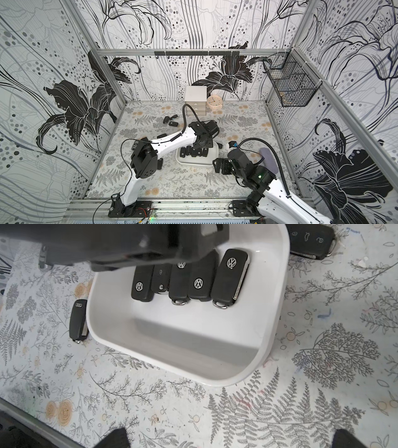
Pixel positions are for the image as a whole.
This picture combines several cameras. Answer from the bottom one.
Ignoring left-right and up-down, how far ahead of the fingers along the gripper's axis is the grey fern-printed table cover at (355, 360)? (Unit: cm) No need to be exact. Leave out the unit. 10
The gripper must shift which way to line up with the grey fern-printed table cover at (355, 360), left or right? right
